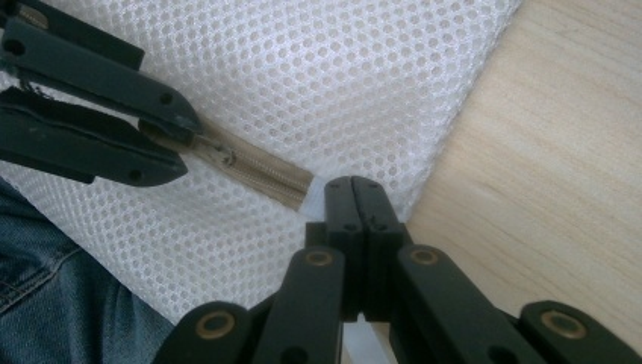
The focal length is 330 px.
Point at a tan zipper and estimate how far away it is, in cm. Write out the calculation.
Location: (255, 167)
Edges: (219, 169), (235, 135)
Span in the image = sqrt((235 - 219)^2 + (169 - 135)^2) = 38 px
Physical span ≈ 1.4 cm
Depth = focal length * physical span / span in the image = 330 * 1.4 / 38 = 12.2 cm
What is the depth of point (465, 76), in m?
0.100
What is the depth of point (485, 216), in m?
0.105
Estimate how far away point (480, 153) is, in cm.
10.3
